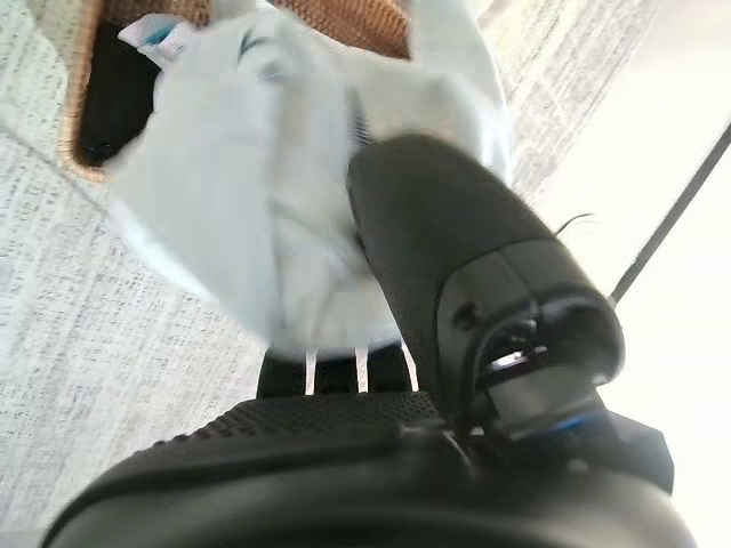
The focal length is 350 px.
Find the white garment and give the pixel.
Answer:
(284, 170)

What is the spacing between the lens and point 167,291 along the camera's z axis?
816 millimetres

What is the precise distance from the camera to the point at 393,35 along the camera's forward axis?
0.550m

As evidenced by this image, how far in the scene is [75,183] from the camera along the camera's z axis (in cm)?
63.5
